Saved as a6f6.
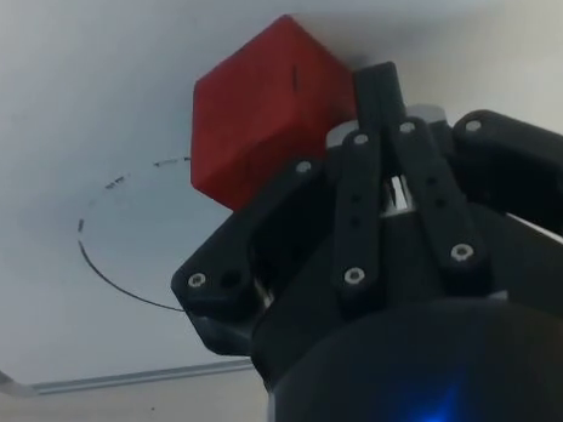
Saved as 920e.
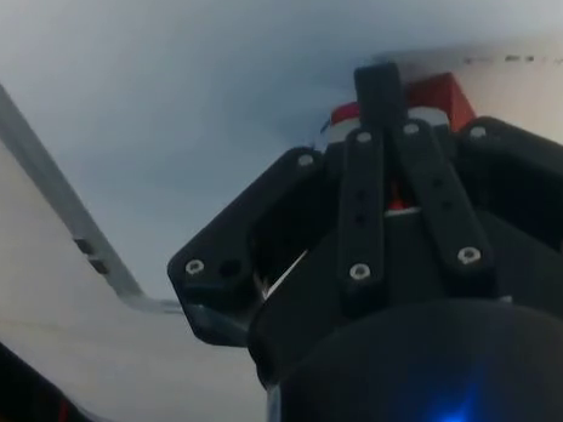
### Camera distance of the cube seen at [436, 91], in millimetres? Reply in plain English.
In this image, the depth of the cube seen at [436, 91] is roughly 259 mm.

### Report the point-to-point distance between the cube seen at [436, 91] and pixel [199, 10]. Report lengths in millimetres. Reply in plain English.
distance from the cube seen at [436, 91] to pixel [199, 10] is roughly 87 mm

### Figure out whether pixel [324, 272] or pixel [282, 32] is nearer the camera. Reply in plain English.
Between pixel [282, 32] and pixel [324, 272], the one more in the foreground is pixel [324, 272].

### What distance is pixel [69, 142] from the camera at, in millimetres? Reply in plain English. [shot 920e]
Pixel [69, 142] appears at a camera distance of 330 mm.

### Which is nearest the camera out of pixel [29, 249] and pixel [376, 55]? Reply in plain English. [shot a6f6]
In the depth comparison of pixel [29, 249] and pixel [376, 55], the closer one is pixel [376, 55].

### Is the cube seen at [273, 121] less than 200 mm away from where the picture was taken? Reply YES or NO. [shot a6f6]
NO

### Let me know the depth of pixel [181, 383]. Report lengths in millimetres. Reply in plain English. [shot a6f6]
The camera depth at pixel [181, 383] is 547 mm.

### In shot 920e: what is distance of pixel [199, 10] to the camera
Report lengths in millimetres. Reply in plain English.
The camera is separated from pixel [199, 10] by 253 mm.

